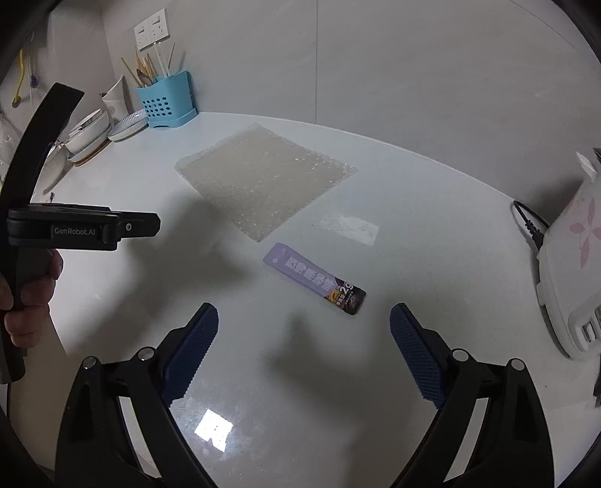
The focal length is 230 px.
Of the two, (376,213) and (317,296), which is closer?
(317,296)

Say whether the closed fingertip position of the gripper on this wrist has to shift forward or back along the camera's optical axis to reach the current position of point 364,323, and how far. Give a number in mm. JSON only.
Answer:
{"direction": "forward", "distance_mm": 62}

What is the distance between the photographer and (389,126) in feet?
1.09

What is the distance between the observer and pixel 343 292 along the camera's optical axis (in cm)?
20.2

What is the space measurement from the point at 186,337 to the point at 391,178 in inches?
12.33

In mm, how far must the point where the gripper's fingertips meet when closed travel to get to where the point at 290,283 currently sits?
87

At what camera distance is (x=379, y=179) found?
0.30 m

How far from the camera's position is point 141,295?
204mm

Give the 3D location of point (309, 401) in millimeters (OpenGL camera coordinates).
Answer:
(3, -125, -154)

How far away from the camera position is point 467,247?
236mm

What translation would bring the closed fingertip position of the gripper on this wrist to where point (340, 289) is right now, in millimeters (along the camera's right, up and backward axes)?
(29, -4, -75)

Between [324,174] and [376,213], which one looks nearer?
[376,213]

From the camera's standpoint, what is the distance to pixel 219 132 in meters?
0.40

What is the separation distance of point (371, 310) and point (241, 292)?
0.12 metres

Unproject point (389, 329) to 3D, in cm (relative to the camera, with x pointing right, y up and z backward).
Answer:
(7.4, -7.5, -18.7)

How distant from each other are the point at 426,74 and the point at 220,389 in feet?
1.48

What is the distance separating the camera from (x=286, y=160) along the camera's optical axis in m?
0.32

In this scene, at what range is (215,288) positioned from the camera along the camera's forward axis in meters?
0.21

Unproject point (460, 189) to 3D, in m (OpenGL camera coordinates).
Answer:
(0.243, 0.088, -0.299)

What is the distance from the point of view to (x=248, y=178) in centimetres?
30.3

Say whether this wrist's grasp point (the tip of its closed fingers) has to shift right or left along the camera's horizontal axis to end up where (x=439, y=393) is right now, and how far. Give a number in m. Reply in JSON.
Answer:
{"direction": "right", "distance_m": 0.044}

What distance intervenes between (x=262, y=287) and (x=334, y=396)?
4.66 inches

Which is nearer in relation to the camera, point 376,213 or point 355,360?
point 355,360

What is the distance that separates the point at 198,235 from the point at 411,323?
24.0 centimetres

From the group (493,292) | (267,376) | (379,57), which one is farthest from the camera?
(379,57)

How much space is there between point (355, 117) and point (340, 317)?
32.8cm

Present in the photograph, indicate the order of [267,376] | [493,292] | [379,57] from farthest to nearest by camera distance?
[379,57] → [493,292] → [267,376]
